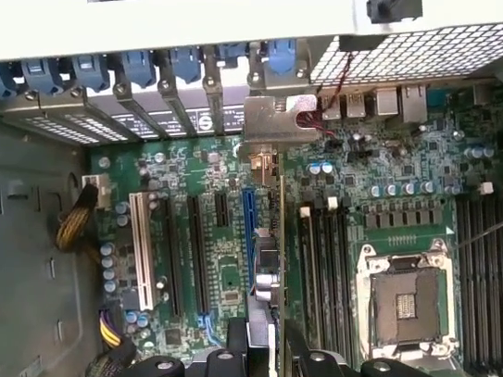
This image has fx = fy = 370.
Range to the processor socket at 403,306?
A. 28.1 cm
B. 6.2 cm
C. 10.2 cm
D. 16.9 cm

A

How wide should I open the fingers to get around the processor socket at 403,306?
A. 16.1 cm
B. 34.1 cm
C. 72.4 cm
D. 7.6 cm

D

